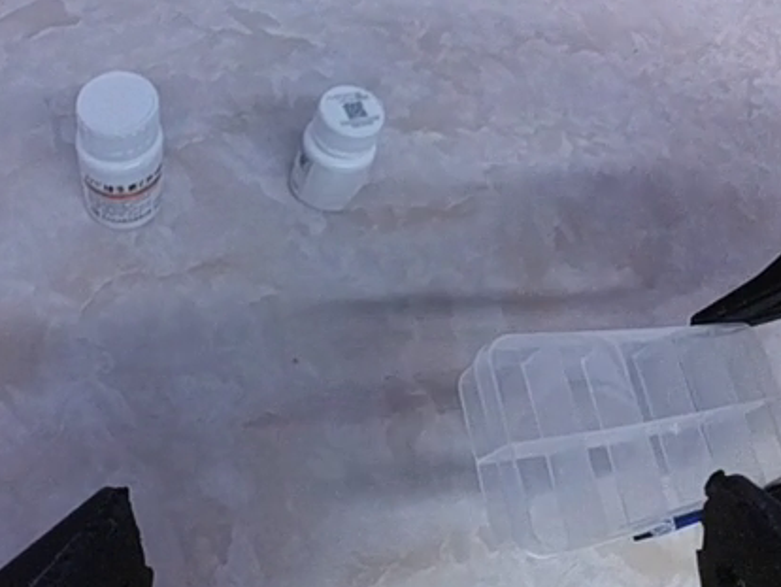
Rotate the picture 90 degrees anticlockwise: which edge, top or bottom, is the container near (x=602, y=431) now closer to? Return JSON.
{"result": "top"}

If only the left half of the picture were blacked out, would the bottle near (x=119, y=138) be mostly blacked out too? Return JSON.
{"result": "yes"}

